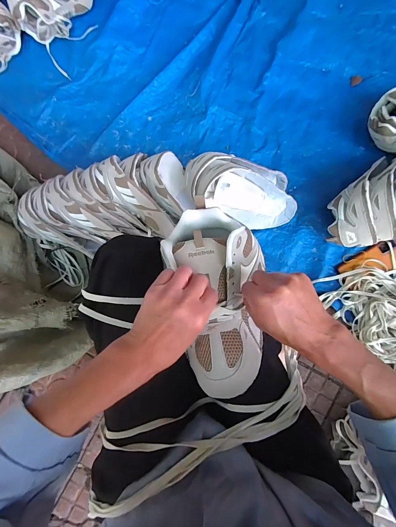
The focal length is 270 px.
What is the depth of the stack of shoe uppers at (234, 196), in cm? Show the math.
Edges: (185, 170), (297, 210)
Real size: about 29.5 cm
Size in the image = sqrt((297 - 185)^2 + (210 - 170)^2) = 119 px
Depth = focal length * real size / size in the image = 270 * 29.5 / 119 = 66.9 cm
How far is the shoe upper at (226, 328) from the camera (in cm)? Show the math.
Edges: (194, 209), (242, 394)
Real size: about 25.4 cm
Size in the image = sqrt((242 - 194)^2 + (394 - 209)^2) = 191 px
Depth = focal length * real size / size in the image = 270 * 25.4 / 191 = 35.9 cm
